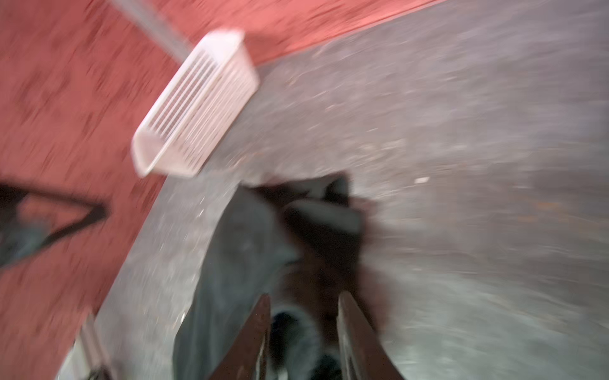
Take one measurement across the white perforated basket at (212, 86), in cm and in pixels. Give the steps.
True size ≈ 30.7 cm
Edges: (153, 170), (242, 43)
Size in pixels = √((242 − 153)² + (170 − 43)²) = 155 px
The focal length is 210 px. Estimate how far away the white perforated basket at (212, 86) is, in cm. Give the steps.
Distance = focal length × true size / size in pixels = 210 × 30.7 / 155 = 41.6 cm
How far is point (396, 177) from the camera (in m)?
0.259
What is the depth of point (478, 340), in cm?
17.1
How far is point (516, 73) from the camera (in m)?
0.231
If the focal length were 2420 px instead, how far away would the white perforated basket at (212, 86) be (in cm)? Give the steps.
Distance = focal length × true size / size in pixels = 2420 × 30.7 / 155 = 479.3 cm
